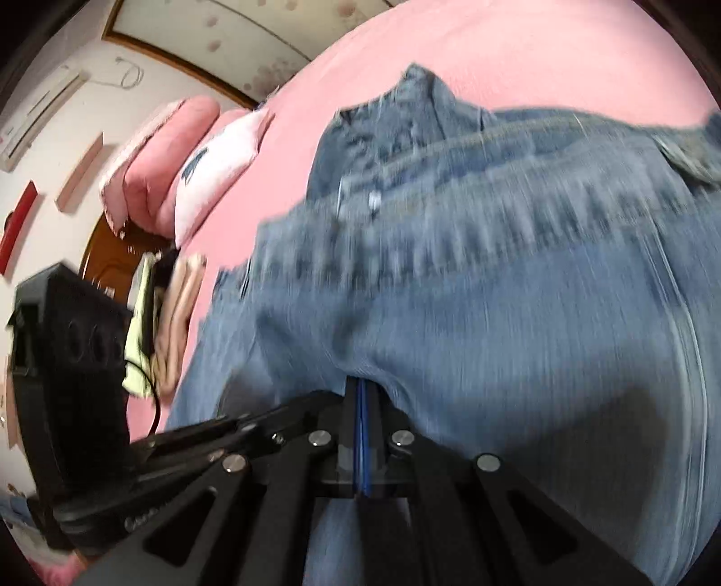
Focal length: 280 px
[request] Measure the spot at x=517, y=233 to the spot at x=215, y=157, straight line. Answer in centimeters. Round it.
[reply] 83
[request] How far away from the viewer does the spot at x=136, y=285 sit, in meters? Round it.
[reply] 0.93
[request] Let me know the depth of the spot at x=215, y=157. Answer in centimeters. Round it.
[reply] 63
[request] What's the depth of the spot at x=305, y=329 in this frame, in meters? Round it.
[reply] 0.13
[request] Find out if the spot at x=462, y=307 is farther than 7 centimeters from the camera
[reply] Yep.
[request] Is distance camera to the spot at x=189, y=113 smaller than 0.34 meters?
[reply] Nope.
